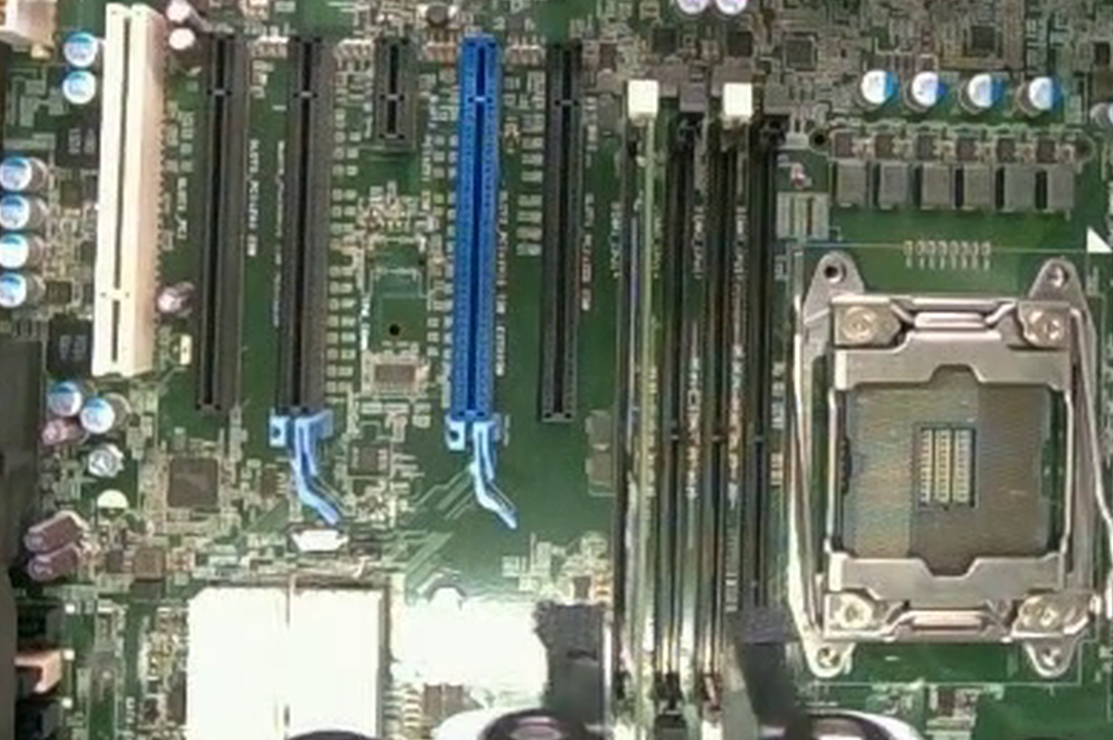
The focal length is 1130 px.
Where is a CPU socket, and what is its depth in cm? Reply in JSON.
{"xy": [950, 517], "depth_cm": 27.8}
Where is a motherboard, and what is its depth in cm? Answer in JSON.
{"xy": [537, 268], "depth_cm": 27.9}
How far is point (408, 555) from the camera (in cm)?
27.5
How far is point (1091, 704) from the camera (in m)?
0.281
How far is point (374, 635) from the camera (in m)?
0.267
